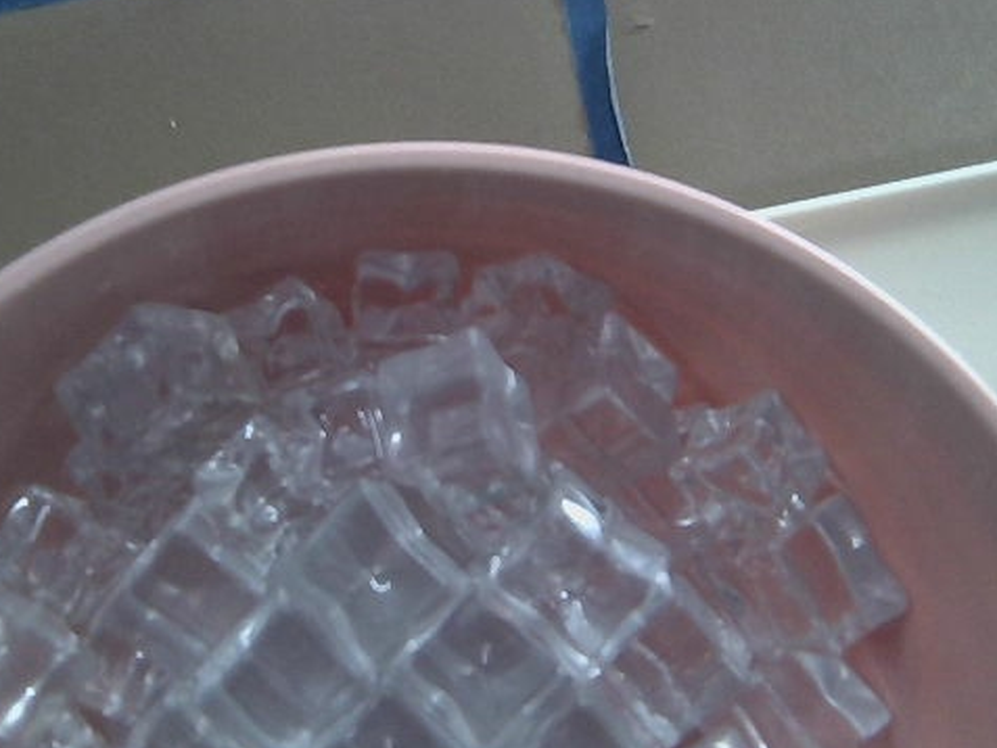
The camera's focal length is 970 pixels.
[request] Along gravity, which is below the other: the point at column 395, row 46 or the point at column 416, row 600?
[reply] the point at column 395, row 46
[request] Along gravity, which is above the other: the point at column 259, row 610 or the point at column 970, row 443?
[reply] the point at column 970, row 443
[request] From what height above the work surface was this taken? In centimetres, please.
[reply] 22.7 centimetres
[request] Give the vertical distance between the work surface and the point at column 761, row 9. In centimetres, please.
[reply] 0.0 centimetres
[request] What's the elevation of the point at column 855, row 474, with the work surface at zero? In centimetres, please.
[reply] 6.6 centimetres
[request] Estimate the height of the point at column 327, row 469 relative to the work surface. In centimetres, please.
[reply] 6.1 centimetres
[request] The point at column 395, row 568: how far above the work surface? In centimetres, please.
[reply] 6.4 centimetres
